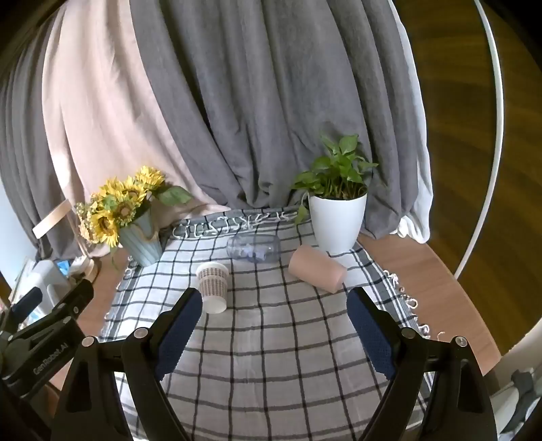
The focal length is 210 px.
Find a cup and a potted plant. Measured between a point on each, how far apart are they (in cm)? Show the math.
Cup: pixel (212, 286), depth ~ 39.7 cm
Potted plant: pixel (337, 203), depth ~ 41.7 cm
Gap in the image plane ~ 30.4 cm
Depth gap = 41.7 - 39.7 = 2.0 cm
Total distance = sqrt(gap in the image plane**2 + depth gap**2) = sqrt(30.4**2 + 2.0**2) = 30.5 cm
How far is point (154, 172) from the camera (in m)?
0.522
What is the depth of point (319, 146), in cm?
53.4
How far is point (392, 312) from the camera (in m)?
0.342
